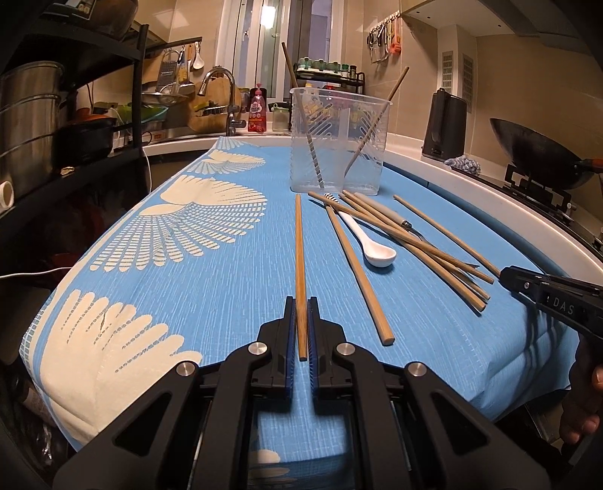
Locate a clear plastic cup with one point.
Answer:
(338, 143)

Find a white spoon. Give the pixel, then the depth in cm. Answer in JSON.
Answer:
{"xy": [371, 245], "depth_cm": 18.5}

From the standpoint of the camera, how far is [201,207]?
0.258 metres

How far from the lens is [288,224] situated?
0.767ft

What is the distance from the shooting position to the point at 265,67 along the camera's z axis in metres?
1.118

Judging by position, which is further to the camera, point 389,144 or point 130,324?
point 389,144

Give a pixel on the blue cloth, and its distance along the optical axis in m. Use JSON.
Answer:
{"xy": [211, 287], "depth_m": 0.142}

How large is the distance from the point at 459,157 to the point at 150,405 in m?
0.850

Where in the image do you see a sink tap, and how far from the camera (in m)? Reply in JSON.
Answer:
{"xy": [231, 99], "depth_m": 0.987}

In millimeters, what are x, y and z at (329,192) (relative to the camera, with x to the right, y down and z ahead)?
(41, -79, 341)

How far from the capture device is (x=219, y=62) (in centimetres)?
101.9

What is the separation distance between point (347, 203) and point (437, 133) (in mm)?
544

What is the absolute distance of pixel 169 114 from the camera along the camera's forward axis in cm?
101.5

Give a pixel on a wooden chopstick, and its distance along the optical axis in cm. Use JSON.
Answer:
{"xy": [299, 256], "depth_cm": 17.9}

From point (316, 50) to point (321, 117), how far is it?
4.370 ft

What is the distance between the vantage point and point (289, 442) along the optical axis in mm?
65

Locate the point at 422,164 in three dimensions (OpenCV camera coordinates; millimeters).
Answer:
(273, -182, 452)

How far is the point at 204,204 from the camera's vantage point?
0.265 meters

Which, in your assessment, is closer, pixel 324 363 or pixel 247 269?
pixel 324 363

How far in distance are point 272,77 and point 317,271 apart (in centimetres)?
146.8

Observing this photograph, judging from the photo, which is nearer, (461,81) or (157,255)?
(157,255)

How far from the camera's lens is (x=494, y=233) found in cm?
25.8
